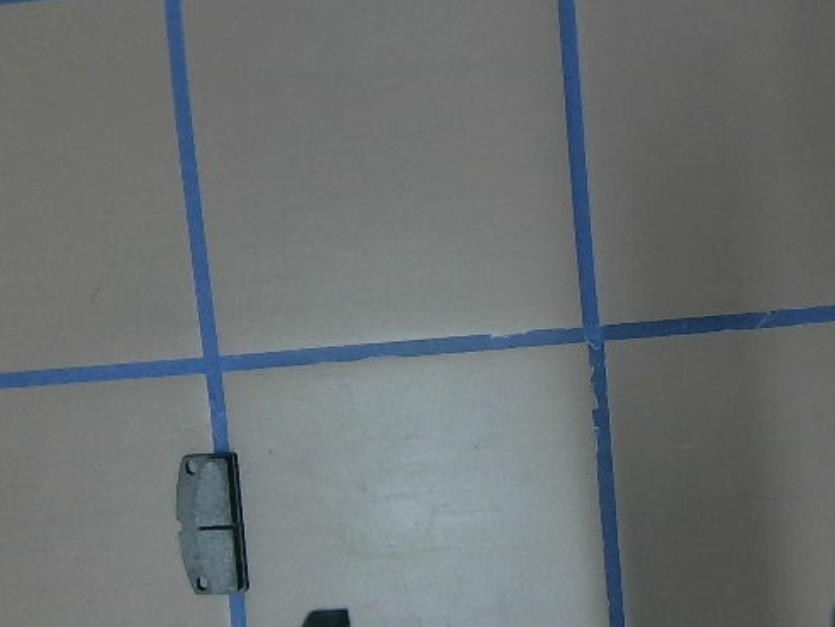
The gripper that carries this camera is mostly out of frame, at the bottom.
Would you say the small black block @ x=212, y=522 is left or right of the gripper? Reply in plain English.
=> To reach the small black block @ x=212, y=522, the hand has to go left.
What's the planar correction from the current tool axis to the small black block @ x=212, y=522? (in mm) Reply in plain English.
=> The alignment correction needed for the small black block @ x=212, y=522 in the gripper frame is 210 mm to the left and 94 mm down.
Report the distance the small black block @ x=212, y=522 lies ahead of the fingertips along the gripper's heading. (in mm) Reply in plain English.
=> Along the tool axis, the small black block @ x=212, y=522 sits beyond the tool tip by 322 mm.
